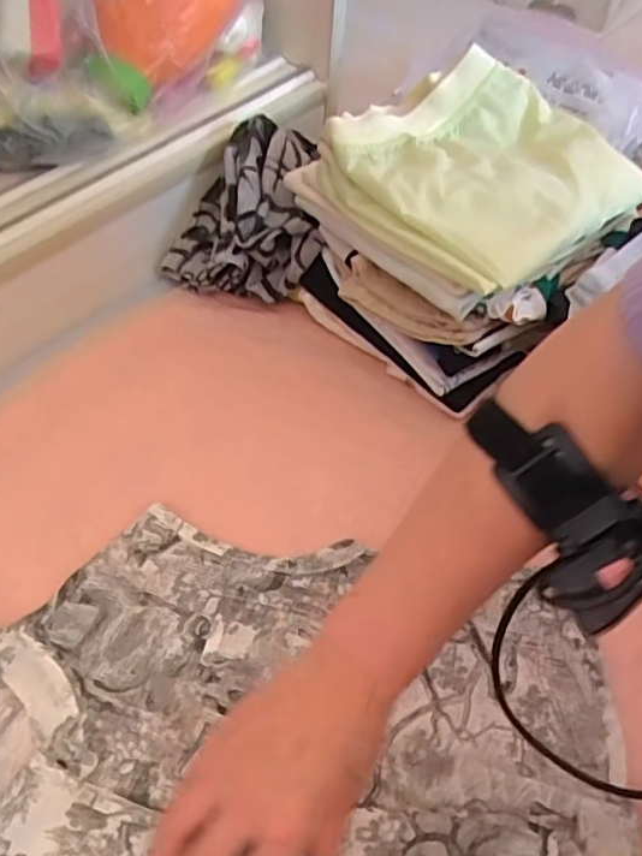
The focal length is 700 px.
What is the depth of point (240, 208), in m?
0.574
